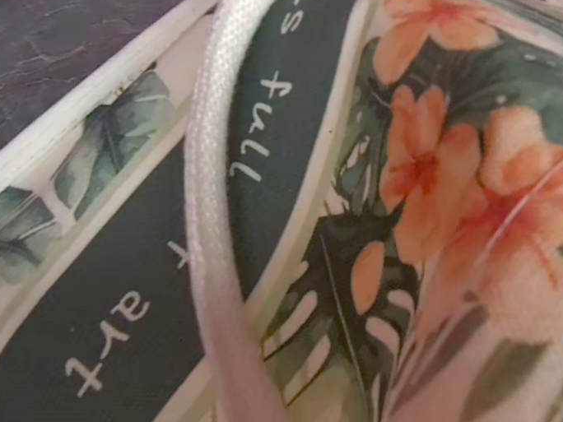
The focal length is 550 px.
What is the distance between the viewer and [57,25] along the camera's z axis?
430 millimetres

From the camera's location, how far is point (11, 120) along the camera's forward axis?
0.40m

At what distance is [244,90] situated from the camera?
161 mm

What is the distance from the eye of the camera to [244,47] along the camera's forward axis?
16.5 centimetres
